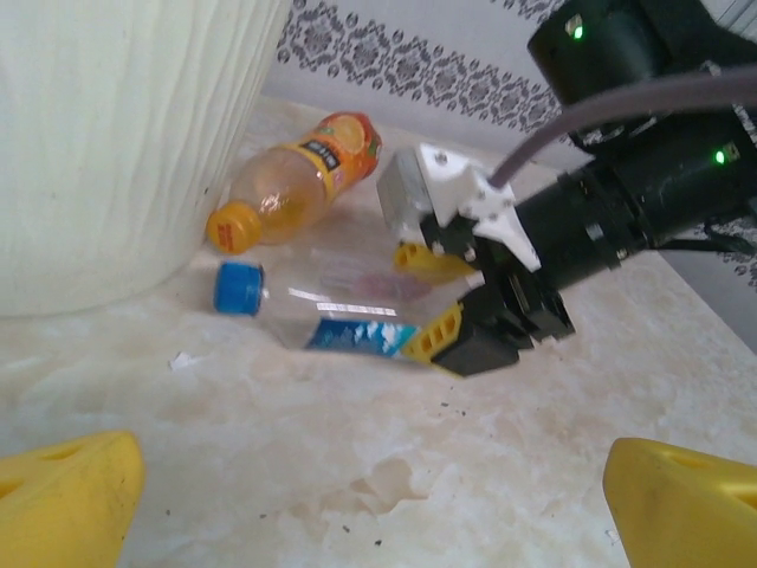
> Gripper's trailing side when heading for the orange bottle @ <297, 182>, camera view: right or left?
right
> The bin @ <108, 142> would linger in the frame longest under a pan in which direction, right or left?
left
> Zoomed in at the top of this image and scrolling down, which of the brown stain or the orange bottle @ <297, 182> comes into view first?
the orange bottle
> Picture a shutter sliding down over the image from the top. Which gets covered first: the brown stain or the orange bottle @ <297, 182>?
the orange bottle
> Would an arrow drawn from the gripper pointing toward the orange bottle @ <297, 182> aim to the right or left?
left
